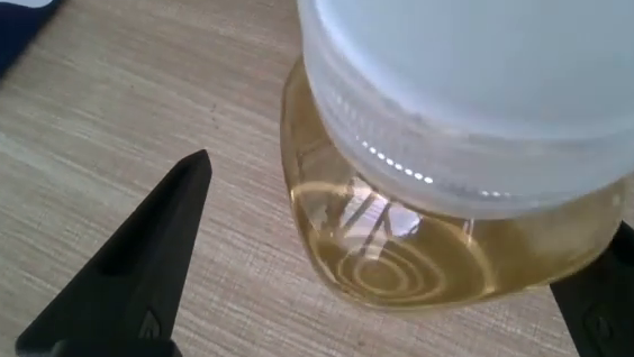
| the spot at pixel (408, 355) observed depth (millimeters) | 175 |
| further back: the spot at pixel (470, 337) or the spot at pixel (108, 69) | spot at pixel (108, 69) |
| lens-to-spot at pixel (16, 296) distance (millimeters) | 201 |
